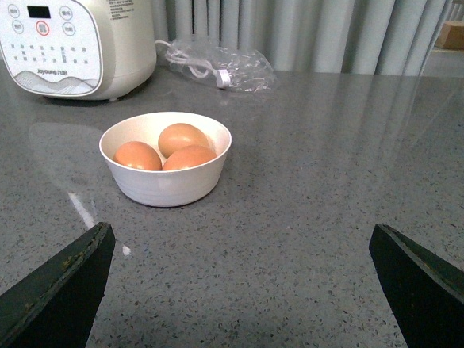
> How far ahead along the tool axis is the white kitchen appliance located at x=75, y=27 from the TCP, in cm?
approx. 36.0 cm
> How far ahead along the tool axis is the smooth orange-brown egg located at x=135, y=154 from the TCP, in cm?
approx. 16.0 cm
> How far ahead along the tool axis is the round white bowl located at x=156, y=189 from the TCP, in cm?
approx. 13.2 cm
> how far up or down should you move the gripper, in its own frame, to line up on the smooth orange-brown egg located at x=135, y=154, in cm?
6.0 cm down
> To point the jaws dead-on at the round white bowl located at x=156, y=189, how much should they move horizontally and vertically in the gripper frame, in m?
0.052 m to the left, then 0.076 m down
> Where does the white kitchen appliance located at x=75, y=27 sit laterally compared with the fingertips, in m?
0.184 m to the left
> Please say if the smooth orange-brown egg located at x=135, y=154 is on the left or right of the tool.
left
